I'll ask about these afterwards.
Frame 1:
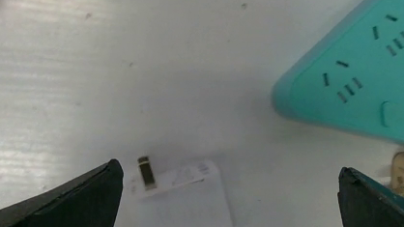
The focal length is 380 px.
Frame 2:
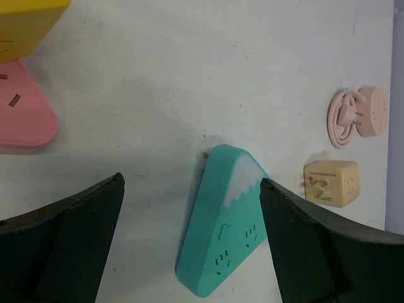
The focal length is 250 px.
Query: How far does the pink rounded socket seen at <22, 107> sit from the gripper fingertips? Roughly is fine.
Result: 4 in.
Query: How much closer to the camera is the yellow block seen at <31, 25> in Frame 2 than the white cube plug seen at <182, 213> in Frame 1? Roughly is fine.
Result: 4 in.
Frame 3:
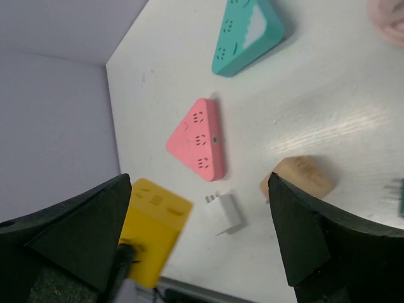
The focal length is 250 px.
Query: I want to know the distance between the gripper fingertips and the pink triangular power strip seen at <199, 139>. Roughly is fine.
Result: 12 in.
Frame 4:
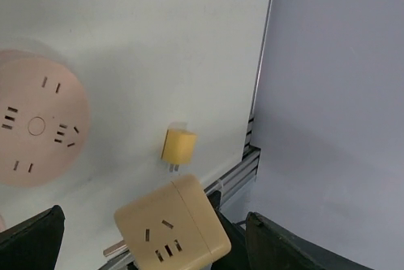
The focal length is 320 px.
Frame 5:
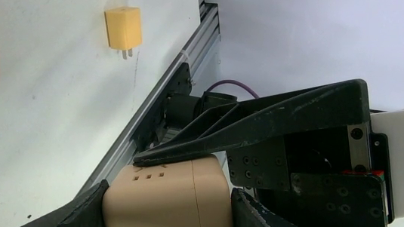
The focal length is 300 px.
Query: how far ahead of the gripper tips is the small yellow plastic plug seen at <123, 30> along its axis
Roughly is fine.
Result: 10 in.
